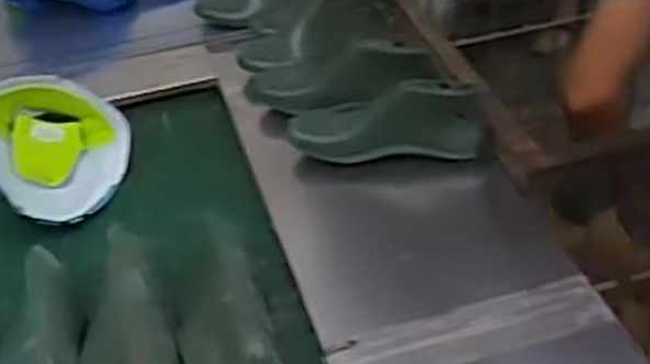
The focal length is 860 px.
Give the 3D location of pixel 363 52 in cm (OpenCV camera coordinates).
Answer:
(4.2, -14.4, 96.0)

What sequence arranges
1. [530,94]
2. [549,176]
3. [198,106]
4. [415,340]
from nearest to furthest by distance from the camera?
[415,340]
[549,176]
[198,106]
[530,94]

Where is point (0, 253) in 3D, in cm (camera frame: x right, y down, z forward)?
(-34.8, 7.7, 92.5)

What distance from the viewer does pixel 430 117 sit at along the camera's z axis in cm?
86.7

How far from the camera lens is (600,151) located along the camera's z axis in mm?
809

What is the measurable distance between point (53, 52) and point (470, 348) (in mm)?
768

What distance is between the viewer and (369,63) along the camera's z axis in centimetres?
96.7

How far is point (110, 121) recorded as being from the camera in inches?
39.41

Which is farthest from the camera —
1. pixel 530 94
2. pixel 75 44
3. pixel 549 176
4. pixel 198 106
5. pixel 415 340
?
pixel 530 94

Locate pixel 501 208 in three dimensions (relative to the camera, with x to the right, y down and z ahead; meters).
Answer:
(0.187, 0.028, 0.910)

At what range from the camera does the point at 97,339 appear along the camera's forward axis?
0.747 meters

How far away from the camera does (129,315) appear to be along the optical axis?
735 mm

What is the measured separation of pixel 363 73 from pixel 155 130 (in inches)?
10.44

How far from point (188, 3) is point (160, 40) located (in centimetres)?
7.1

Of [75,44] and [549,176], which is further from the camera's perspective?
[75,44]

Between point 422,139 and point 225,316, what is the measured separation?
0.298m

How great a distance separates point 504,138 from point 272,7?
0.418m

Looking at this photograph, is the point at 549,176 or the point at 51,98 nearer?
the point at 549,176

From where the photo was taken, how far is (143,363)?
713mm

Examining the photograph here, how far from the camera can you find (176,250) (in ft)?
2.946

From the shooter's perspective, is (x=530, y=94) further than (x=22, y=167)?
Yes

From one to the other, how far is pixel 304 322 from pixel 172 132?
0.372 m

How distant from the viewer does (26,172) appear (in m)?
0.943
